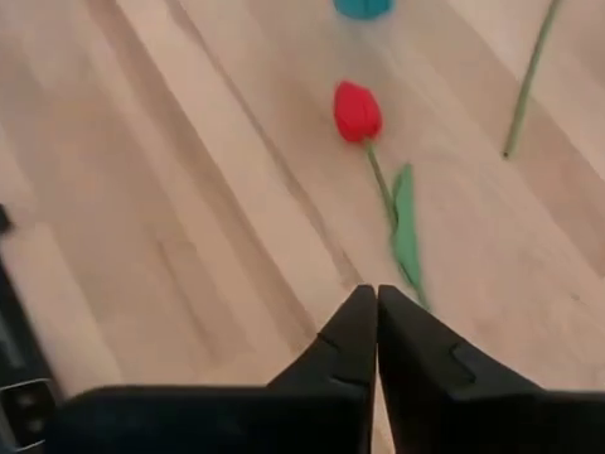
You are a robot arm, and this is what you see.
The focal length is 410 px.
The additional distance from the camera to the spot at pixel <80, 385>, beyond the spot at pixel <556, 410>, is 27.9 cm.
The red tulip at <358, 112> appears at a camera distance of 28.7 cm.
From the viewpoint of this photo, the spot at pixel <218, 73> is 34.5 cm away.
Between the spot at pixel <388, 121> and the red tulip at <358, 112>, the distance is 3.6 cm.
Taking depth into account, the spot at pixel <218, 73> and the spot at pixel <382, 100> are 13.9 cm apart.
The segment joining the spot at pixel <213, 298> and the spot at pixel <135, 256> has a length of 7.2 cm.
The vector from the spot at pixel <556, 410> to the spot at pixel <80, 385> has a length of 34.9 cm.
